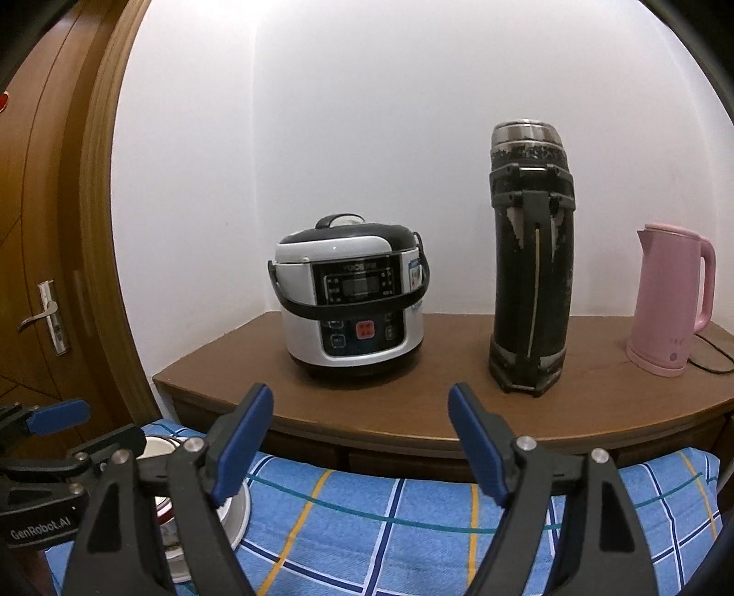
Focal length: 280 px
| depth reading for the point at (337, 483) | 0.25 metres |
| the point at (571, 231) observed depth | 0.25 metres |
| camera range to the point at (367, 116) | 0.53 metres |
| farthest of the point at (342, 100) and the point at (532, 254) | The point at (342, 100) |
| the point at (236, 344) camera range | 0.54 metres |
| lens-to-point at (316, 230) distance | 0.33 metres |
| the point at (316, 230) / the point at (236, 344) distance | 0.33 metres |
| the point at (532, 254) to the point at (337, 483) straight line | 0.31 metres |
